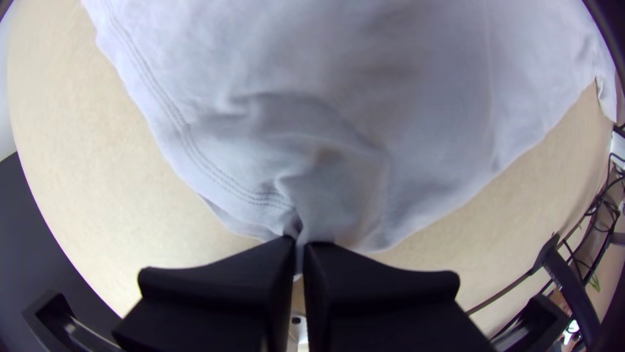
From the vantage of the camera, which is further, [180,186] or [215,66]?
[180,186]

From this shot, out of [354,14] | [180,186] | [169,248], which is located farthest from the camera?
[169,248]

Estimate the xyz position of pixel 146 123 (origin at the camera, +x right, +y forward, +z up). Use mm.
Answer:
(-79, 95, 29)

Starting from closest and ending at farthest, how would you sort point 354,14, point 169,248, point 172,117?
point 354,14, point 172,117, point 169,248

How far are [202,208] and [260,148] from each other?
5.2 cm

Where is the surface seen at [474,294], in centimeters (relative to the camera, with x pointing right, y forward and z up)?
(17.8, 15.1, -11.7)

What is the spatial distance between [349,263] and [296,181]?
4.1 cm

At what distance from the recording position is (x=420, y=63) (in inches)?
2.99

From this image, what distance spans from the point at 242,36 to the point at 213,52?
0.01 metres

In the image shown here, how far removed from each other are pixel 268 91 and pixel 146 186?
0.09 m

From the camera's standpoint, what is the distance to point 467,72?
73mm

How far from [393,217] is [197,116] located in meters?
0.11

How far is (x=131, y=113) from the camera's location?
92mm

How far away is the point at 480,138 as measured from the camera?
85mm

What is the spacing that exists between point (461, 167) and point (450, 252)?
0.07 metres

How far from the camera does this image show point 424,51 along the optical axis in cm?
7.3

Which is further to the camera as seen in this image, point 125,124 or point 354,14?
point 125,124

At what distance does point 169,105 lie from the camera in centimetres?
8.8

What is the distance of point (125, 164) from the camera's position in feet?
0.35

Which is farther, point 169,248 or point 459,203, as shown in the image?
point 169,248

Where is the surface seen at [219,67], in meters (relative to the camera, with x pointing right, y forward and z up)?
(-0.032, 0.081, 0.046)

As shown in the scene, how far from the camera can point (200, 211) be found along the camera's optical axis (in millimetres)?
115

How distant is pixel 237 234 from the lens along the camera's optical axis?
0.12 m
